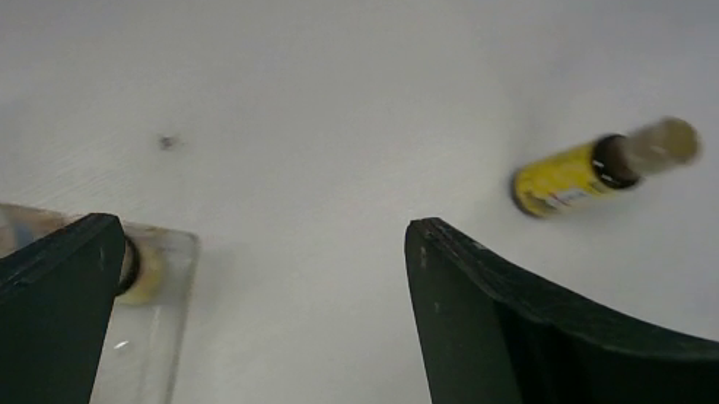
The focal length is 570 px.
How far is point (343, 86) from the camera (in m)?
0.453
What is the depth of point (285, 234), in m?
0.420
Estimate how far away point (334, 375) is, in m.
0.400
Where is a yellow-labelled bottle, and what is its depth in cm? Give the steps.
Location: (607, 166)
Edge pixels: (595, 138), (614, 193)
Apparent size = √((614 - 595)² + (193 - 138)²) = 58 px
Real size ≈ 3.6 cm
Depth = focal length × real size / apparent size = 570 × 3.6 / 58 = 35.4 cm
